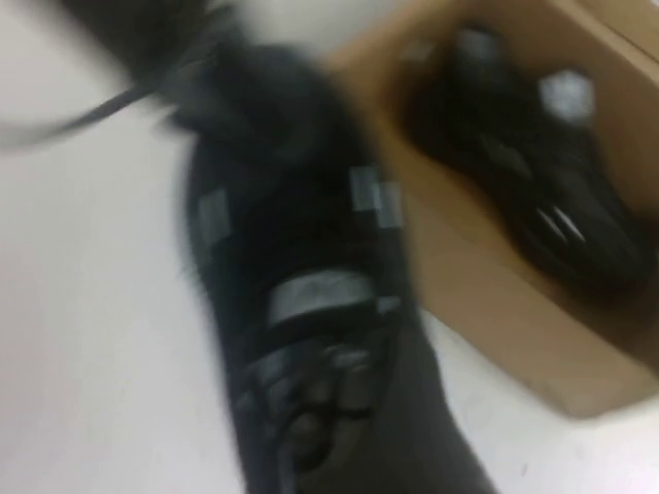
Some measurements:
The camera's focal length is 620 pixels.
Tell me the distance between the box @ <494, 297> and the twin @ <535, 174>. (in millimetres) Digits only.
Answer:
120
Give me the depth of the box @ <494, 297>. (in millimetres) Digits only.
Answer:
440
Tell me the distance from the viewpoint to the point at <123, 390>. (in millimetres) Digits only.
Answer:
444
How far is the twin @ <535, 174> from me, looking through this camera in millimetres? Digits only.
Answer:
496
i need the depth for the point at <544, 103>
(in millimetres) Digits only.
Answer:
483
Could you estimate how far the point at <605, 138> is from the camera in millimetres? Digits only.
Answer:
539
Find the distance between the point at <174, 282> and the point at <605, 138>. (in millimetres) Digits only.
Answer:
384
